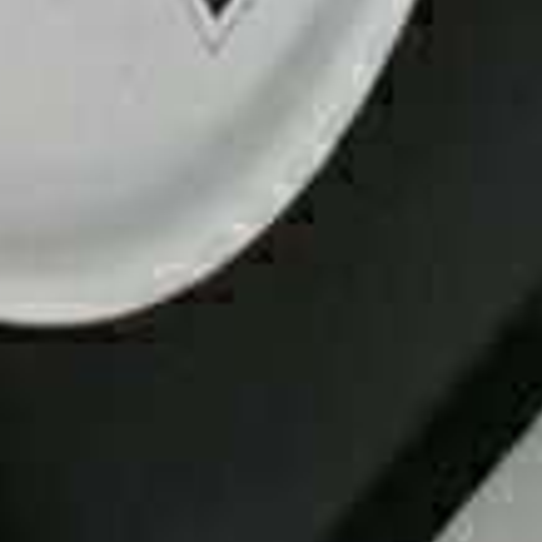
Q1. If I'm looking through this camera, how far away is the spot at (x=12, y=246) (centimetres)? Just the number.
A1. 19.1

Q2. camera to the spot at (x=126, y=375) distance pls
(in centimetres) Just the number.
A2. 20.4

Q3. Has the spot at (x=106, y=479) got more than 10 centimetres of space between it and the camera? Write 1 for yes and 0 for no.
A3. 1

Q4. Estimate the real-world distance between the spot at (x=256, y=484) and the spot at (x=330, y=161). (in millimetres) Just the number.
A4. 54

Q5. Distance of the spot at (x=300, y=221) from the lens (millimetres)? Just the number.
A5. 200

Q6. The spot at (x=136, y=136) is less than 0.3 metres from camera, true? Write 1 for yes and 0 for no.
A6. 1

